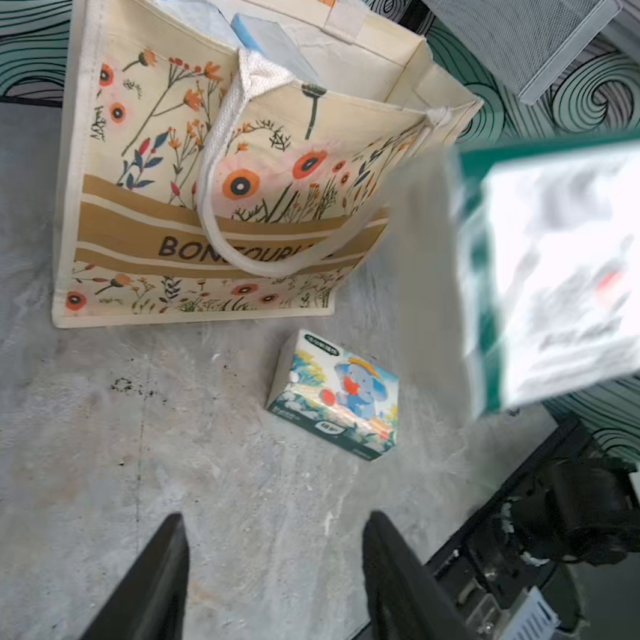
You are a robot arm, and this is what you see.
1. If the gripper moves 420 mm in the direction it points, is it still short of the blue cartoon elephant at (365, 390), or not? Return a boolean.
False
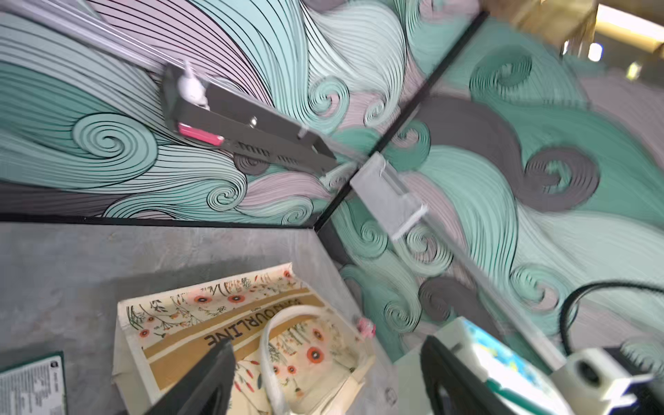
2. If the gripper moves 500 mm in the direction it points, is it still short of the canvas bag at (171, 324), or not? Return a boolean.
False
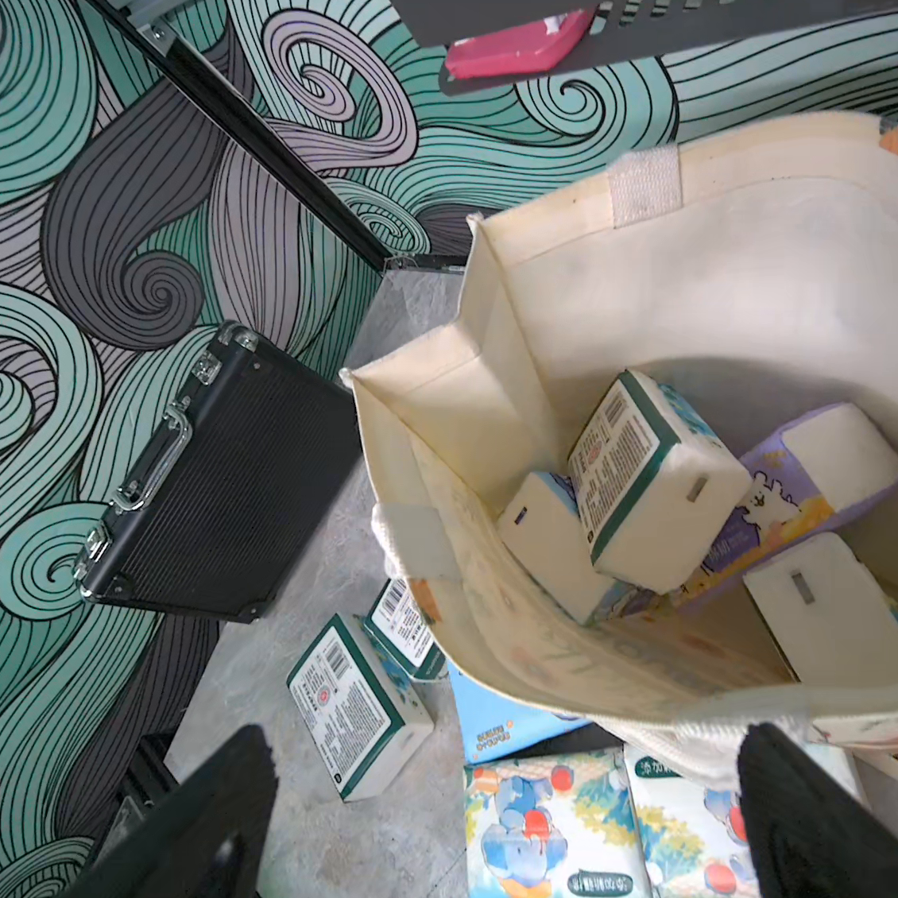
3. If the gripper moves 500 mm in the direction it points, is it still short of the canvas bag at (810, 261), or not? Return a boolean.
False
